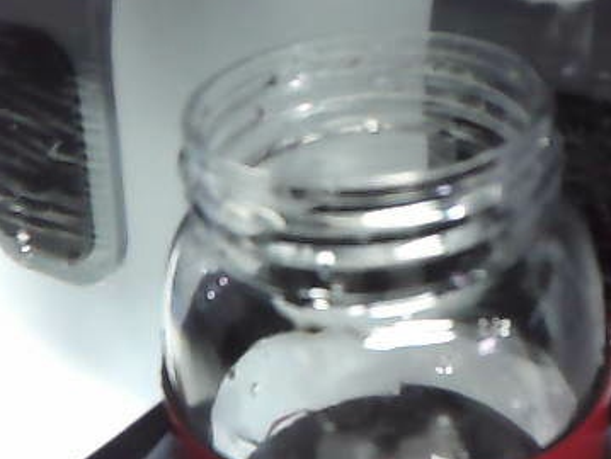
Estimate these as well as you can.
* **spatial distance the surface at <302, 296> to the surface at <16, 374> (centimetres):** 18.6
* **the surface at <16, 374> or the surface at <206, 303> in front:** surface at <206, 303>
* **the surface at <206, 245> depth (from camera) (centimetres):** 9.4
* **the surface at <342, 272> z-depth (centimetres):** 8.8
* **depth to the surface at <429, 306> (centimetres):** 8.8
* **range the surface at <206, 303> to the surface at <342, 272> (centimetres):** 1.7
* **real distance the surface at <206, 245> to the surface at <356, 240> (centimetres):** 1.9
